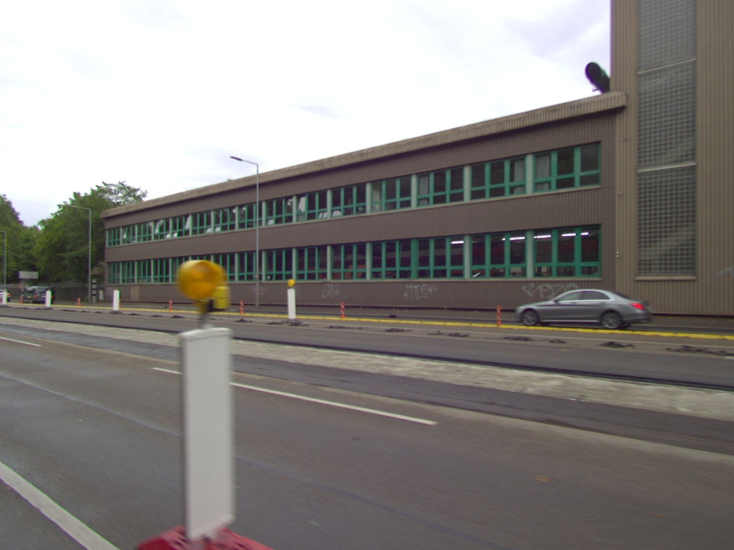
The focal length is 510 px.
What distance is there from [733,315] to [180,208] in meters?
43.1

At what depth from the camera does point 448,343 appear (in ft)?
38.1

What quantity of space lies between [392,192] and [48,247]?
152 feet

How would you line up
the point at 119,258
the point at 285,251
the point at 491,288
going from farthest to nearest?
the point at 119,258
the point at 285,251
the point at 491,288

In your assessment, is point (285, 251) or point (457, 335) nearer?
point (457, 335)

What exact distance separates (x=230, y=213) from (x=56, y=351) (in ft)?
106

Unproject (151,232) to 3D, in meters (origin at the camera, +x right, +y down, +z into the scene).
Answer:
(-22.56, -4.31, 51.76)

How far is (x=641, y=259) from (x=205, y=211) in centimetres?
3521

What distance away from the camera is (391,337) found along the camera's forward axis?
13433 mm

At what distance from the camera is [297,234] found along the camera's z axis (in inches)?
1491

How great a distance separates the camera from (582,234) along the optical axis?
2542 centimetres

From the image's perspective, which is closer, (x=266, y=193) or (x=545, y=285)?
(x=545, y=285)

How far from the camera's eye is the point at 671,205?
2311 centimetres

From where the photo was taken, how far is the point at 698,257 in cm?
2228

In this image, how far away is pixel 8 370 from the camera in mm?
9265

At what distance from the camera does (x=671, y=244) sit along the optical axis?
2309 cm

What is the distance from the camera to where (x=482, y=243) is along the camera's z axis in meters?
33.6

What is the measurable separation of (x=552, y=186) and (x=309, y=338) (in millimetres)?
17843

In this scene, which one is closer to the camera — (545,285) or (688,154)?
(688,154)

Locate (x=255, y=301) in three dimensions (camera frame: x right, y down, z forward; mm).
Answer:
(-9123, 2087, 40789)

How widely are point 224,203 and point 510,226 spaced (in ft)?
85.4

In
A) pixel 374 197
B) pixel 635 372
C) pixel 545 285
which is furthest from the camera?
pixel 374 197

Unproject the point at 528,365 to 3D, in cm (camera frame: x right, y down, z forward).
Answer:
(283, 154, 901)
